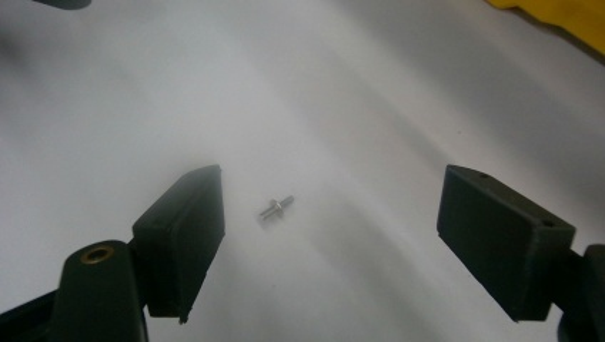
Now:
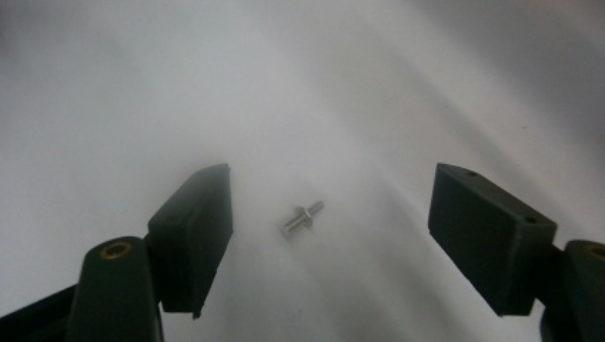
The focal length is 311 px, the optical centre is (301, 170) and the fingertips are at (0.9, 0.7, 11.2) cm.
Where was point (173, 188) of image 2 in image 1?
[161, 191]
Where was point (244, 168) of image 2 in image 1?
[228, 169]
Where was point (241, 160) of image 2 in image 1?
[226, 162]
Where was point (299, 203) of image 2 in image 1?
[273, 197]
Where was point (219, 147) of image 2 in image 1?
[207, 151]
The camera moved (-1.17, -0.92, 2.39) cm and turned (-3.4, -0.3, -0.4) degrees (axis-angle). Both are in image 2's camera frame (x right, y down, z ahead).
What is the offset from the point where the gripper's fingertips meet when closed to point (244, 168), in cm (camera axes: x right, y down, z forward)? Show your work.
In image 1: (228, 169)
Lens distortion: small
Without the rotation = (228, 169) rotated by (3.4, 0.3, 0.4) degrees = (230, 150)
Parallax in y = 150 − 168 = -18 px
Pixels from centre = 150 − 170 = -20 px
Depth = (focal length × move down − pixels from centre × move ahead) ÷ parallax = (311 × (-0.92) − (-20) × 2.39) ÷ (-18) = (-286.12 − (-47.8)) ÷ (-18) = -238.32 ÷ (-18) = 13.2 cm
Right of the camera = (x − centre x) × depth ÷ focal length = (244 − 301) × 13.2 ÷ 311 = -2.4 cm
Down from the camera = (y − centre y) × depth ÷ focal length = (168 − 170) × 13.2 ÷ 311 = -0.1 cm
From the fingertips = (right, down, depth) − fingertips = (-2.4, -0.1, 13.2) − (0.9, 0.7, 11.2) = (-3.3, -0.8, 2.0) cm
Between the fingers? no
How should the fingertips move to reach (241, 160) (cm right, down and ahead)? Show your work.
In image 1: (226, 162)
Lens distortion: small
Without the rotation = (226, 162) rotated by (3.4, 0.3, 0.4) degrees = (228, 143)
Parallax in y = 143 − 160 = -17 px
Pixels from centre = 143 − 170 = -27 px
Depth = (focal length × move down − pixels from centre × move ahead) ÷ parallax = (311 × (-0.92) − (-27) × 2.39) ÷ (-17) = (-286.12 − (-64.53)) ÷ (-17) = -221.59 ÷ (-17) = 13.0 cm
Right of the camera = (x − centre x) × depth ÷ focal length = (241 − 301) × 13.0 ÷ 311 = -2.5 cm
Down from the camera = (y − centre y) × depth ÷ focal length = (160 − 170) × 13.0 ÷ 311 = -0.4 cm
From the fingertips = (right, down, depth) − fingertips = (-2.5, -0.4, 13.0) − (0.9, 0.7, 11.2) = (-3.4, -1.1, 1.8) cm
Between the fingers? no
